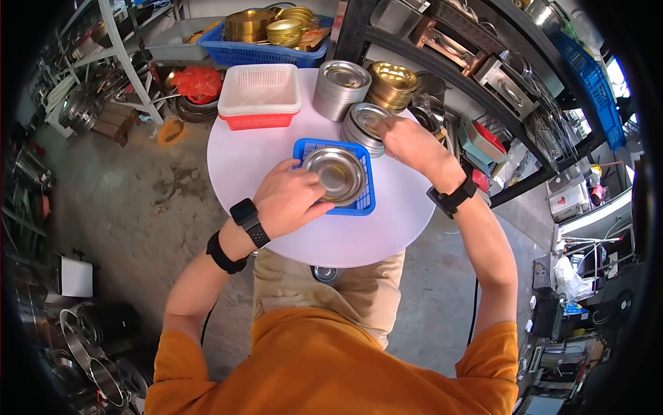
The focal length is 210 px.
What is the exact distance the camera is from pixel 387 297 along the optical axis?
51.1 cm

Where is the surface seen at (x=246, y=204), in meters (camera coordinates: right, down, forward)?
(-0.106, -0.004, 0.269)

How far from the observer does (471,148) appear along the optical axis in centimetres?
89.9

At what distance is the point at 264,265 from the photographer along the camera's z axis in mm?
558

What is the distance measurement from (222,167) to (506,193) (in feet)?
4.524

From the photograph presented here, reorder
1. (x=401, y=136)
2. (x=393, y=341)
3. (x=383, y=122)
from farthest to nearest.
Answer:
(x=393, y=341), (x=383, y=122), (x=401, y=136)

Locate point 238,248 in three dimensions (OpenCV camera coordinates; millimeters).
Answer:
(-116, 54, 262)

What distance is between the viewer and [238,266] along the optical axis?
0.281 metres

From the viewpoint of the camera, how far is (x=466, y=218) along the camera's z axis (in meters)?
0.270

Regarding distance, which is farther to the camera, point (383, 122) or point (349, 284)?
point (349, 284)

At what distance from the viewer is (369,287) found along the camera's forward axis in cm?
53.5

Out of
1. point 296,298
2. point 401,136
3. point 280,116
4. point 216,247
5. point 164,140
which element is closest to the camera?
point 216,247

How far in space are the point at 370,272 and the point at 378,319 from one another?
13.9cm

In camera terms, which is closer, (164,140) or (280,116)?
(280,116)

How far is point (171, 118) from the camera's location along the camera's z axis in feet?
3.851

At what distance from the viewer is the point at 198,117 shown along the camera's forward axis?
109.6cm

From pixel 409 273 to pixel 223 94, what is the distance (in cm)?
119.8

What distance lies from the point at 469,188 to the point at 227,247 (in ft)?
1.163

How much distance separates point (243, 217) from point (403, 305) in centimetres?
108.4

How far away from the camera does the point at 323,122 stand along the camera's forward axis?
48.0cm

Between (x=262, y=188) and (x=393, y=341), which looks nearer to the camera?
(x=262, y=188)

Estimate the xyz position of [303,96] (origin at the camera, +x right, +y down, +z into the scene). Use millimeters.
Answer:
(-58, -287, 493)

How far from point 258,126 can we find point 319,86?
163 mm
